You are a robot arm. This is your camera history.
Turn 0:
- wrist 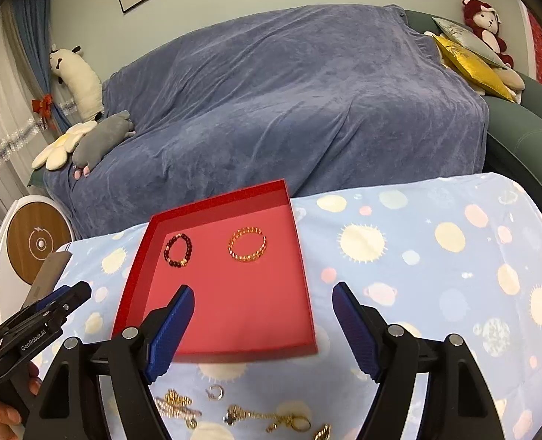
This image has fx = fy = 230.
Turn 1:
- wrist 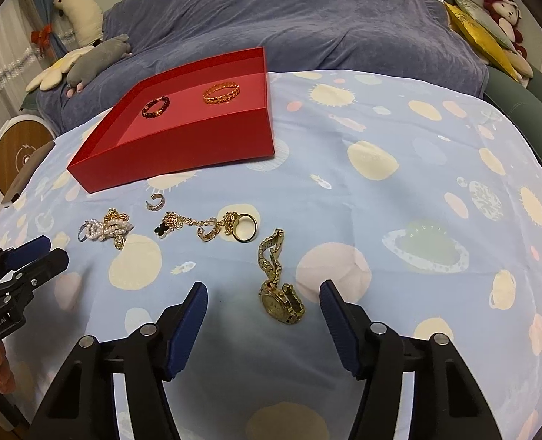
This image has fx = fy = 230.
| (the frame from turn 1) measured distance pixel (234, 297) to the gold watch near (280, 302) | 3.3 cm |
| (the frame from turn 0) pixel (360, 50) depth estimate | 85.4 cm |
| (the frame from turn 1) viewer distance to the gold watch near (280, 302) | 12.2 cm |
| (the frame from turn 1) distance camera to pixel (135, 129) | 29.4 cm |
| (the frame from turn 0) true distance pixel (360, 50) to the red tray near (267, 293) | 121.2 cm |
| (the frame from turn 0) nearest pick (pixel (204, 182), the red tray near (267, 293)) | the red tray near (267, 293) |
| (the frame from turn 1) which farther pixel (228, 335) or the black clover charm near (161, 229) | the black clover charm near (161, 229) |
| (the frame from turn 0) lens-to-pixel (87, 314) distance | 28.8 cm |
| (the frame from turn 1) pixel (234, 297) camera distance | 13.8 cm |
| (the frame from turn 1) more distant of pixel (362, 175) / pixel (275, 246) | pixel (362, 175) |
